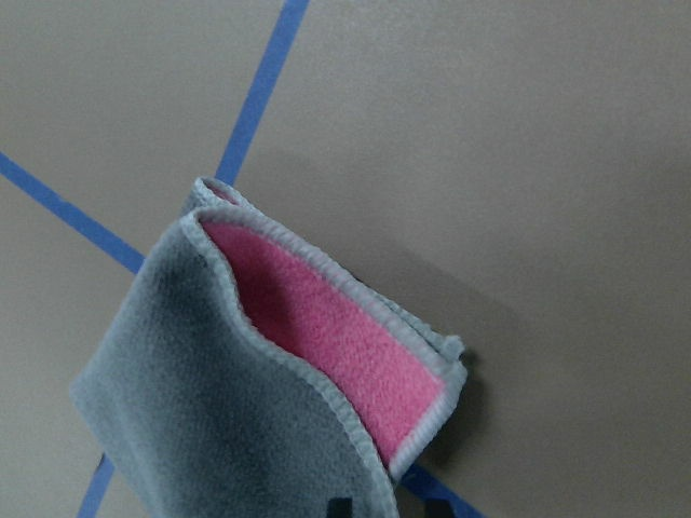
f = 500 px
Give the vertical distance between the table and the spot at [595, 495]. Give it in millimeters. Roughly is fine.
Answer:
0
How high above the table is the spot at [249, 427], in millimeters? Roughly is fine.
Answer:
17
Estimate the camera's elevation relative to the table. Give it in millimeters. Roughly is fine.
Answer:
161
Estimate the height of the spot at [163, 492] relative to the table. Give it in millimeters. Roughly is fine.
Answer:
24
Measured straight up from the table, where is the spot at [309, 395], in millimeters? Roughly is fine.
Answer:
16
